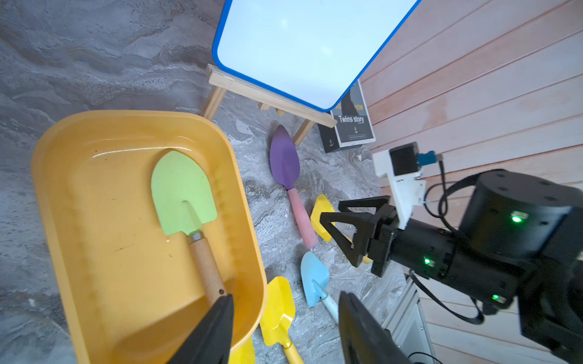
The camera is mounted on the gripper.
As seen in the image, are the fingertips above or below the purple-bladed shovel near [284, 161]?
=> below
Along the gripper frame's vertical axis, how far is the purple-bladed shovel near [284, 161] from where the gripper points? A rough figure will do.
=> down 0.05 meters
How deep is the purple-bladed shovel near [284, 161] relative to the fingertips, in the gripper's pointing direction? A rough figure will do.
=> approximately 0.30 meters
